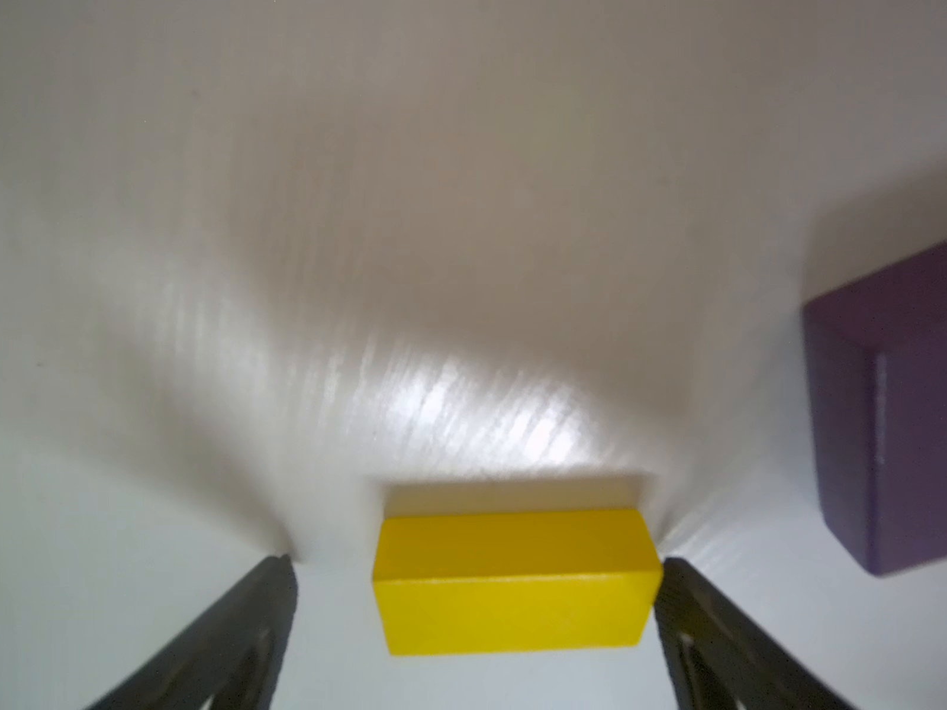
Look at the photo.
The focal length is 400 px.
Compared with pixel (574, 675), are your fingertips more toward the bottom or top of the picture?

top

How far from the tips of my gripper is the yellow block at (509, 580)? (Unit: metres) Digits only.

0.018

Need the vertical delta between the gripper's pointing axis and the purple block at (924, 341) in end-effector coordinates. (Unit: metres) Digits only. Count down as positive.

-0.064

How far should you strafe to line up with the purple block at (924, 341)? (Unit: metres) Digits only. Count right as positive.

0.065

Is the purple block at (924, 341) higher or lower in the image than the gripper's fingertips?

higher

